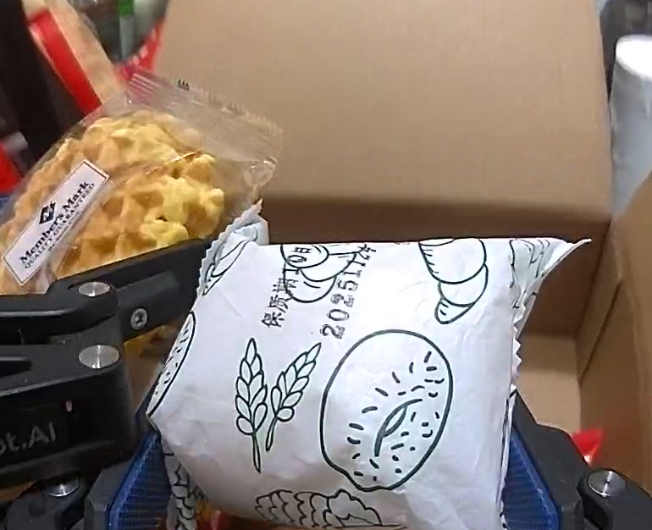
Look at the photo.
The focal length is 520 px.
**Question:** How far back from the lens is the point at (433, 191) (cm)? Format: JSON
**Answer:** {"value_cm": 21.3}

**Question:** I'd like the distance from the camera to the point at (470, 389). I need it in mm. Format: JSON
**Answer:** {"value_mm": 81}

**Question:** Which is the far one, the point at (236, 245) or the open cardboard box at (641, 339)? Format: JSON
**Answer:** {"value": "open cardboard box at (641, 339)"}

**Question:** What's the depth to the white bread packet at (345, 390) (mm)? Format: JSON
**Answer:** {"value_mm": 83}

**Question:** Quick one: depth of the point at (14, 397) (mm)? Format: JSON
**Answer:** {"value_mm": 69}

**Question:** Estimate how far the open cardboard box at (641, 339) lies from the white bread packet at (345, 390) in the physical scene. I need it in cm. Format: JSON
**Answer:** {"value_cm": 12.0}

